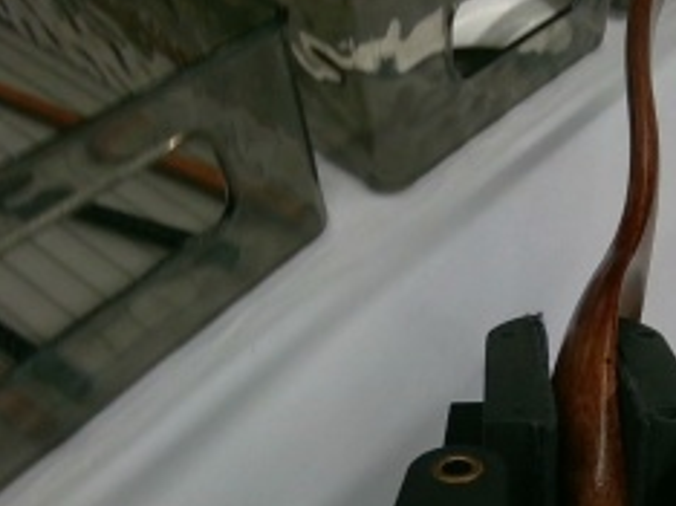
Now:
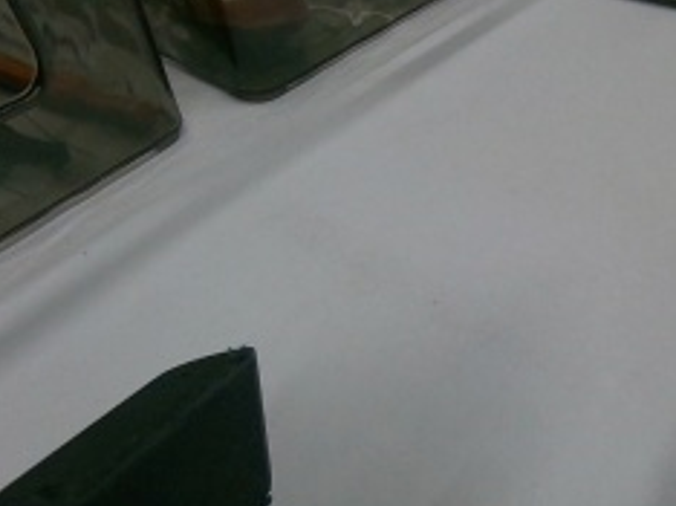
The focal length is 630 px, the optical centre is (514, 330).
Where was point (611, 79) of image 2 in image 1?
out of view
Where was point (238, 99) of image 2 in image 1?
[372, 191]
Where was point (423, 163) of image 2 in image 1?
[541, 258]
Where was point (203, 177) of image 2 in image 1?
[347, 270]
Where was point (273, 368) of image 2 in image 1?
hidden
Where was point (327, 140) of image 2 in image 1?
[454, 232]
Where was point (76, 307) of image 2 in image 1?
[250, 401]
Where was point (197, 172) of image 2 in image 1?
[341, 264]
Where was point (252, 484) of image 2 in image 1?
on the gripper
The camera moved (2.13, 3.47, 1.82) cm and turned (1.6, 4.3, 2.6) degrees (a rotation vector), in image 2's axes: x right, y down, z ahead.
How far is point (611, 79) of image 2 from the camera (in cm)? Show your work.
Match in image 1: out of view, so can't triangulate
Depth by eye ≈ 24.4 cm
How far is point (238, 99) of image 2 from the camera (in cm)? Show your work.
Match in image 1: (372, 191)
Lens distortion: small
Without the rotation = (372, 191) rotated by (-1.6, -4.3, -2.6) degrees = (316, 214)
Parallax in y = 214 - 99 = 115 px
Pixels from centre = 214 - 330 = -116 px
Depth = (focal length × move down - pixels from centre × move ahead) / parallax = (630 × 3.47 - (-116) × 1.82) / 115 = (2186.1 - (-211.12)) / 115 = 2397.22 / 115 = 20.8 cm
